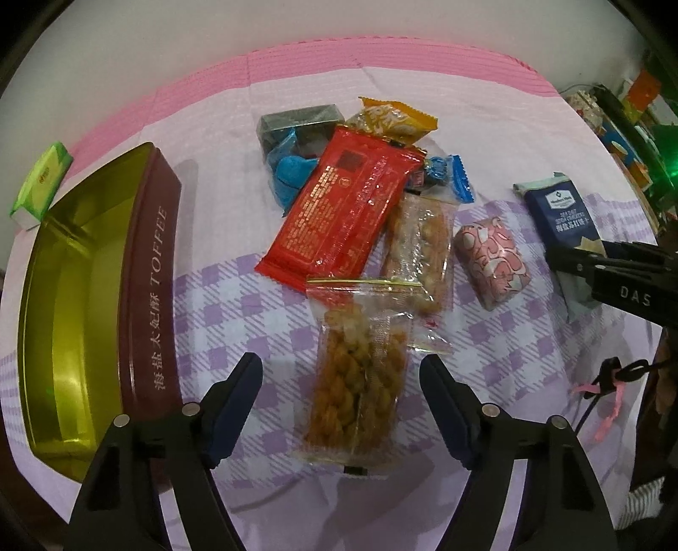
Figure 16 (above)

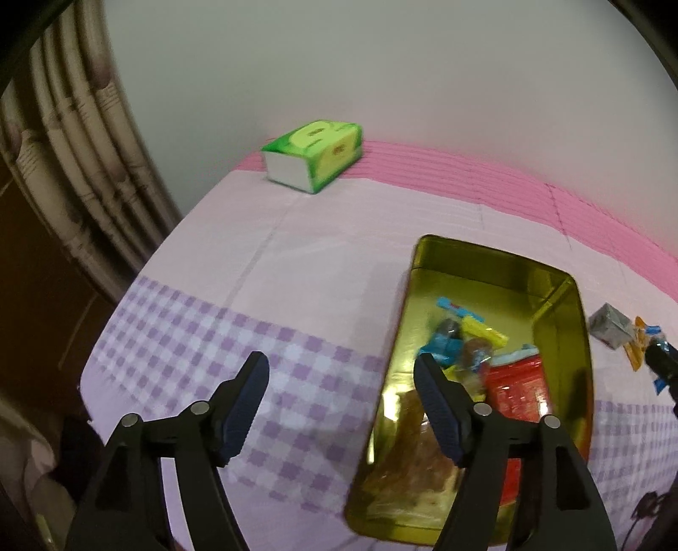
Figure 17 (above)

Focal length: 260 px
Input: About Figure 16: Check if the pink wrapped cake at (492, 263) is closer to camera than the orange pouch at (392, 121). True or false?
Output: true
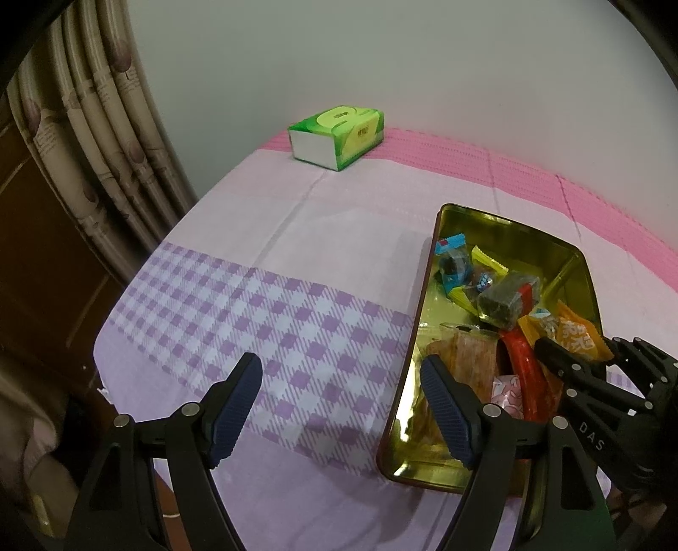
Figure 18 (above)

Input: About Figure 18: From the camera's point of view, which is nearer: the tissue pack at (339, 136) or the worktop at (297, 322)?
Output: the worktop
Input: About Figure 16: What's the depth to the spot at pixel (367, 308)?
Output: 0.122 meters
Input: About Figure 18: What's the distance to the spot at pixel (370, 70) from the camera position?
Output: 0.355 meters
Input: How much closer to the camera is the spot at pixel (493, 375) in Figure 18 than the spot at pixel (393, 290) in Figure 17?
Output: 0.095 meters
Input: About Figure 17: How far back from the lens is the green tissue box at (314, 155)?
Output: 0.300 meters
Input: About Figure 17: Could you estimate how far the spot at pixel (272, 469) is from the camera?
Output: 0.151 meters
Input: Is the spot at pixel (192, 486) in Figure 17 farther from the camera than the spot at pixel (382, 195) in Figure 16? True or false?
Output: false
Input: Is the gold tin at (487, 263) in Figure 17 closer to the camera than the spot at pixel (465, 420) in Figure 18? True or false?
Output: false
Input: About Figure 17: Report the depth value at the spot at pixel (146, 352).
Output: 0.214 meters
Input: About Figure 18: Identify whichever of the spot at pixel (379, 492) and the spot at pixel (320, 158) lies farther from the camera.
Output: the spot at pixel (320, 158)
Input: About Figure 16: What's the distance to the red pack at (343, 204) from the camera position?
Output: 0.133 meters
